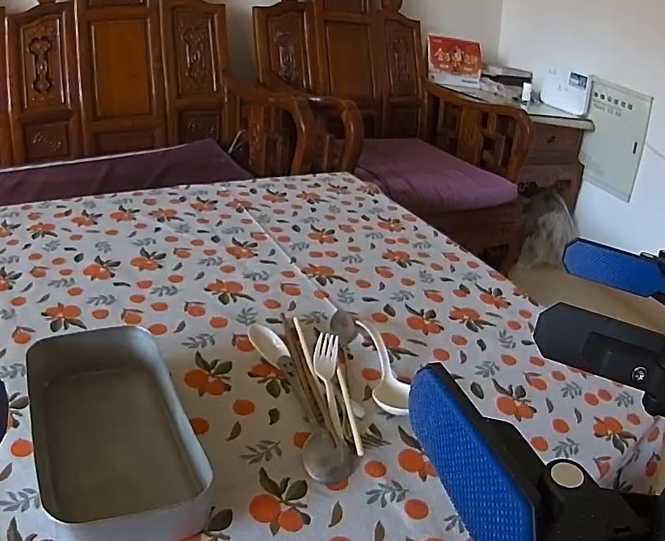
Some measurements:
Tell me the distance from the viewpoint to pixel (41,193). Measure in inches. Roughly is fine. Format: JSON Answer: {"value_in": 42}
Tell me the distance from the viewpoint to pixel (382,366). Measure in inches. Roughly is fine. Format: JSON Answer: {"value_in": 21}
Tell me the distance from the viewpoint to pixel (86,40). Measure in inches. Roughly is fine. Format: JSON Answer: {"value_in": 49}
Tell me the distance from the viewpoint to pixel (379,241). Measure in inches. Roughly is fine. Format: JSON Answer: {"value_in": 32}
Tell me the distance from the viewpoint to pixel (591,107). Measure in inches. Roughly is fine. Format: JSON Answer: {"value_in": 71}
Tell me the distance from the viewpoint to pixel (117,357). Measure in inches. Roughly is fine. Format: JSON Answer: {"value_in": 18}
